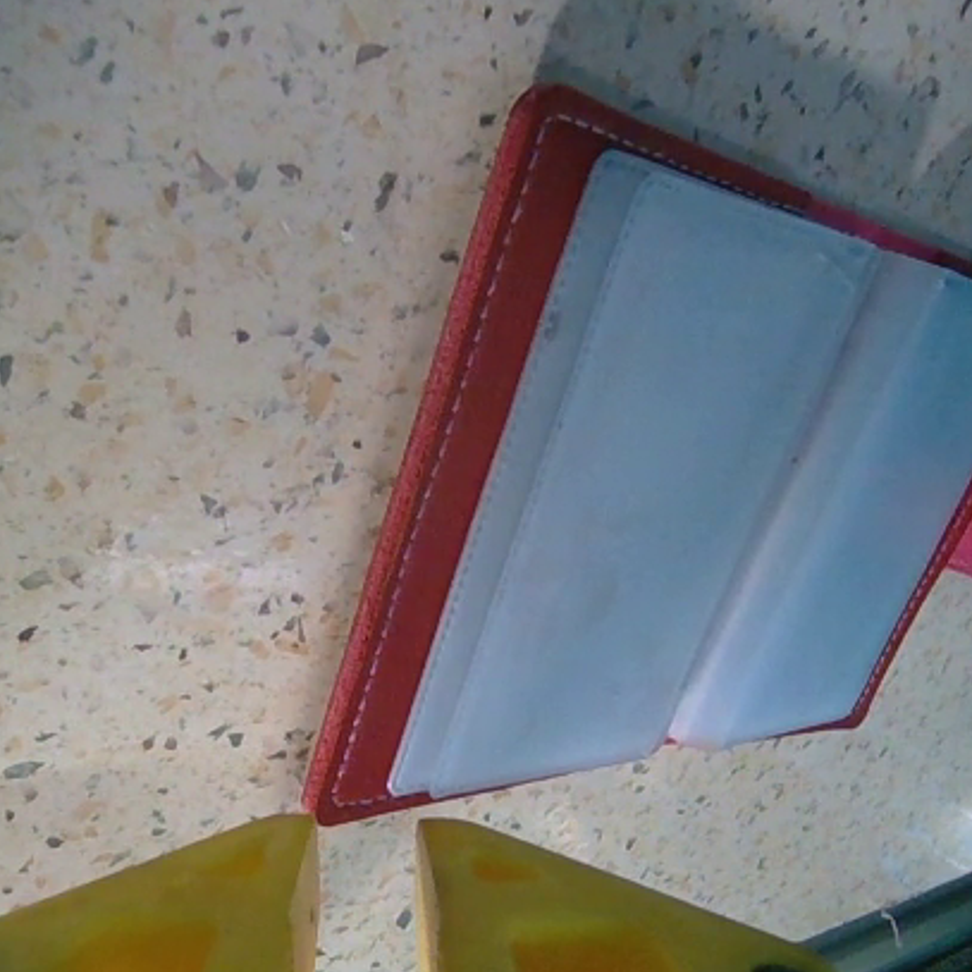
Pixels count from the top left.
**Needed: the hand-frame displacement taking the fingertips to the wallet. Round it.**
Go 5 cm right, 3 cm up and 7 cm forward.

